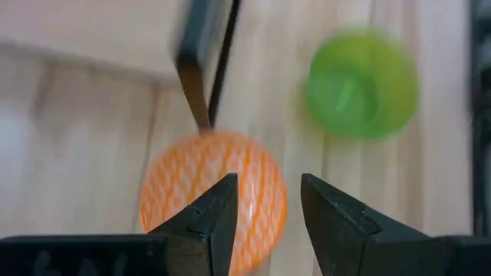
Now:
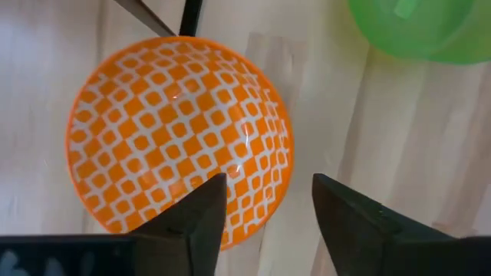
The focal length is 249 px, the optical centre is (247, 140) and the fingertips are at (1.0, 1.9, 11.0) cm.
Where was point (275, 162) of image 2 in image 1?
[276, 205]
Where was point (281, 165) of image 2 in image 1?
[280, 206]
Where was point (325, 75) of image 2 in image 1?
[299, 151]
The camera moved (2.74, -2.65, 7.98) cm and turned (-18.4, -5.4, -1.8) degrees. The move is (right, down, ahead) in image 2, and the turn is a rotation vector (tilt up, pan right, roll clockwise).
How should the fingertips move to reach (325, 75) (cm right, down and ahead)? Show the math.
In image 1: (299, 151)
Lens distortion: small
Without the rotation = (299, 151) rotated by (18.4, 5.4, 1.8) degrees = (328, 71)
Shift in y = 71 − 75 = -4 px, too small to triangulate
Depth ≈ 18.3 cm
Right of the camera = (x − centre x) × depth / focal length = (325 − 247) × 18.3 / 249 = 5.7 cm
Down from the camera = (y − centre y) × depth / focal length = (75 − 140) × 18.3 / 249 = -4.8 cm
Offset = (right, down, depth) − fingertips = (5.7, -4.8, 18.3) − (1.0, 1.9, 11.0) = (4.7, -6.7, 7.3) cm
Is that point where the fingertips would close? no
